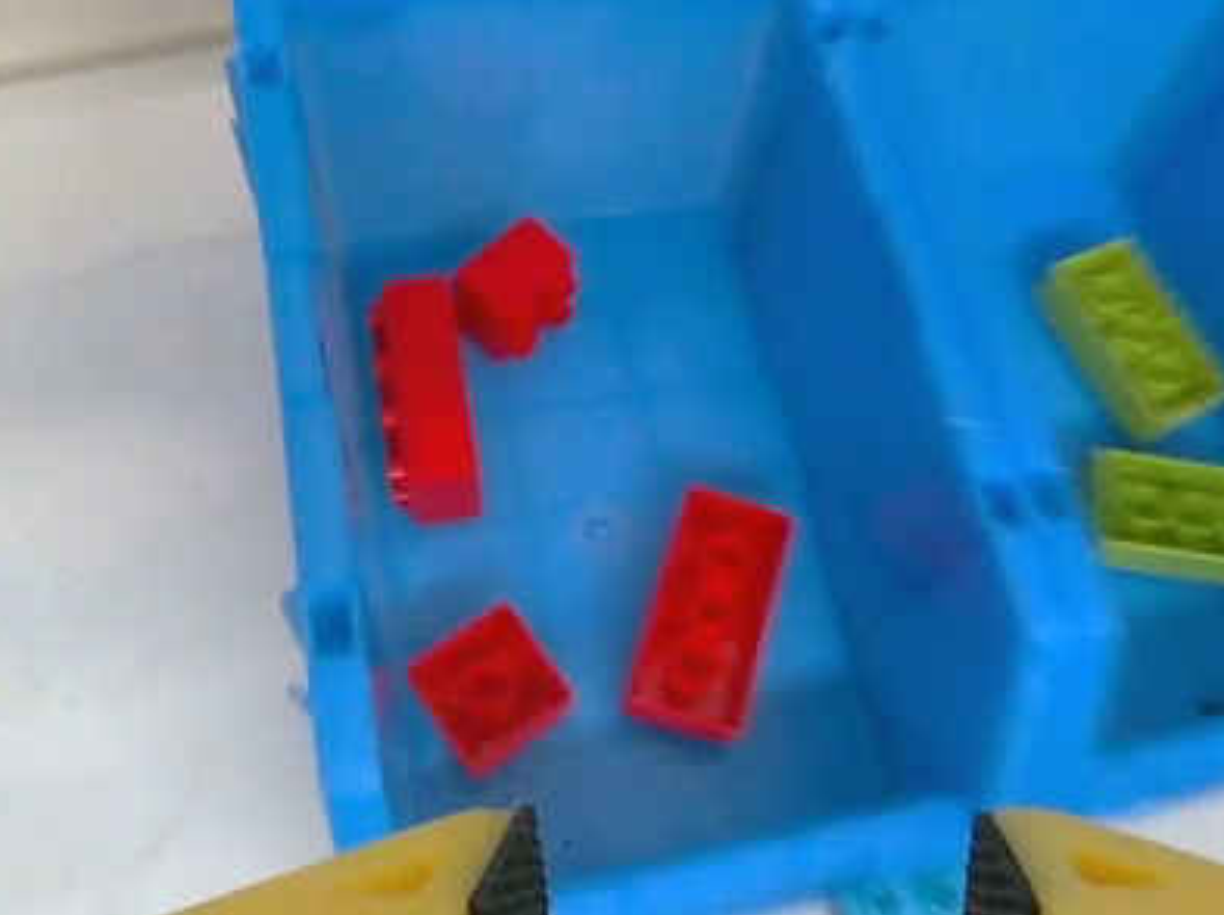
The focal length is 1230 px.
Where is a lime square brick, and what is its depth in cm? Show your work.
Location: (1144, 356)
Edge pixels: (1075, 257), (1188, 418)
Size in pixels = √((1188 − 1075)² + (418 − 257)²) = 197 px
Actual size ≈ 6.6 cm
Distance = focal length × actual size / size in pixels = 1230 × 6.6 / 197 = 41.2 cm
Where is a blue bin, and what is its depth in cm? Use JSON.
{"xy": [811, 150], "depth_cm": 33.0}
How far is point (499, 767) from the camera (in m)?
0.324
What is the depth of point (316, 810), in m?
0.317
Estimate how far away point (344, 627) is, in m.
0.229
